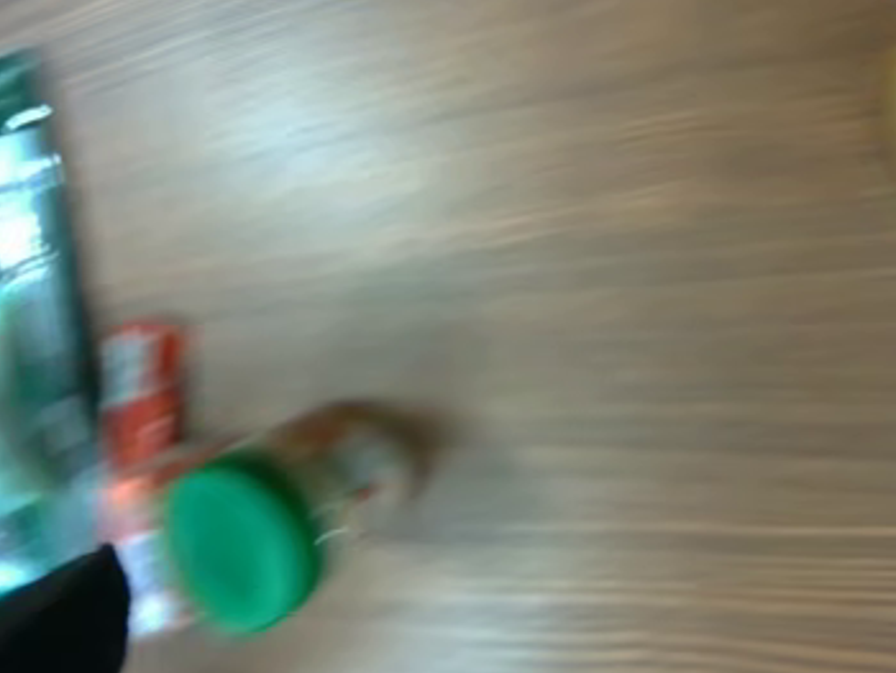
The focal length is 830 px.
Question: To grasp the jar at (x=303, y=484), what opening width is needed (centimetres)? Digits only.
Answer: 5.6

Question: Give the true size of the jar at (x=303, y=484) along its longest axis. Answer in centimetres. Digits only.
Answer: 10.1

